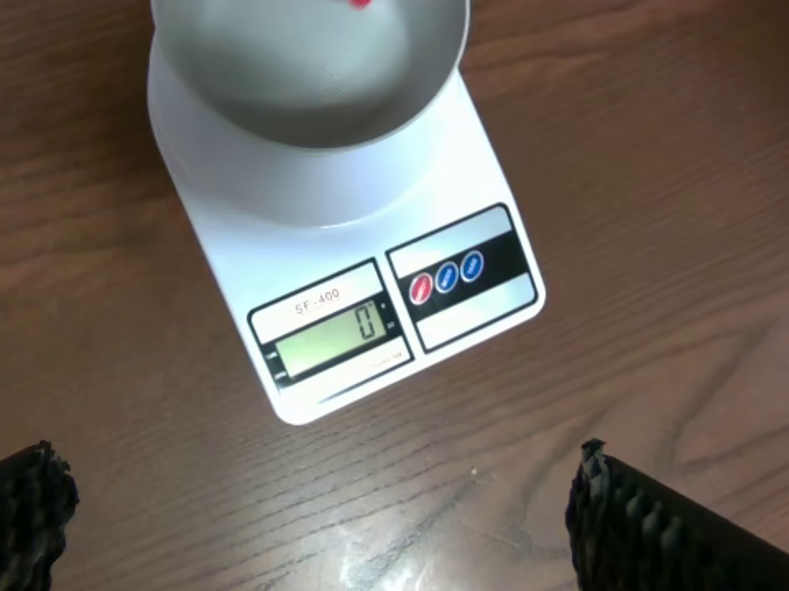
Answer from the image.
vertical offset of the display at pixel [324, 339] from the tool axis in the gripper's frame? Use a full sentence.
In the end effector's frame, the vertical correction needed to align with the display at pixel [324, 339] is 6.0 cm down.
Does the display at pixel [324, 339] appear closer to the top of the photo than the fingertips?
Yes.
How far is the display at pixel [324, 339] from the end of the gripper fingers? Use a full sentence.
The display at pixel [324, 339] sits 16.3 cm from the gripper's fingertips.
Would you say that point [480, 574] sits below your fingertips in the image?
Yes.
